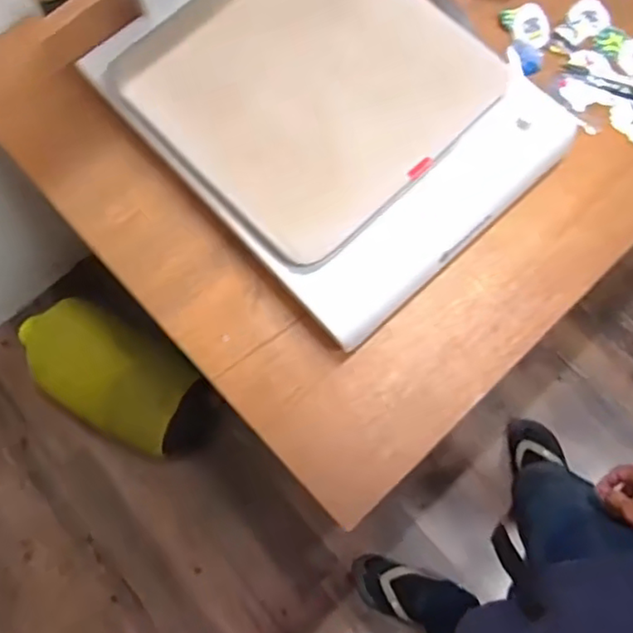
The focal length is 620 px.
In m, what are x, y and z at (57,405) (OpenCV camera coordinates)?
(-0.623, 0.211, 1.491)

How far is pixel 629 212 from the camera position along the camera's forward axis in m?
0.875

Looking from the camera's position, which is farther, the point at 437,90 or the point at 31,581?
the point at 31,581

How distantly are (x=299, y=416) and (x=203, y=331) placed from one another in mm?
165

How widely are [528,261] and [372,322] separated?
0.251m

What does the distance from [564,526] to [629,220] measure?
43.2 centimetres

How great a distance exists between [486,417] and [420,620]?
19.13 inches

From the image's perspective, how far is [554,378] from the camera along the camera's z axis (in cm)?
156.0

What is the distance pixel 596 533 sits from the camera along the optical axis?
69.3 cm

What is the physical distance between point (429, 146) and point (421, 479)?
0.998 metres

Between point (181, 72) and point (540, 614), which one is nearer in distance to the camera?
point (540, 614)

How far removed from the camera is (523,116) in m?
0.781

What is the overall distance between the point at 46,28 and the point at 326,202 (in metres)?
0.530

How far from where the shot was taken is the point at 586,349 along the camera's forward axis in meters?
1.579

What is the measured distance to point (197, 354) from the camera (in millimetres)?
799

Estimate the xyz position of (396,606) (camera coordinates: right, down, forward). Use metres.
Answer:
(0.177, 0.642, 1.415)

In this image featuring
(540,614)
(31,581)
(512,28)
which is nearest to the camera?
(540,614)

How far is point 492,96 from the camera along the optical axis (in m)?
0.780

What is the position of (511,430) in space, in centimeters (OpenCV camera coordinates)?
(47.5, 27.6, 153.3)

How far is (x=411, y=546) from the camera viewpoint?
1500mm

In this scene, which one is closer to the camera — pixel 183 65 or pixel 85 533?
pixel 183 65

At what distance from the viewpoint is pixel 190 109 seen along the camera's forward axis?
0.745 metres

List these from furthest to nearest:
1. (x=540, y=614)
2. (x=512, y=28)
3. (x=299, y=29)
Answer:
1. (x=512, y=28)
2. (x=299, y=29)
3. (x=540, y=614)
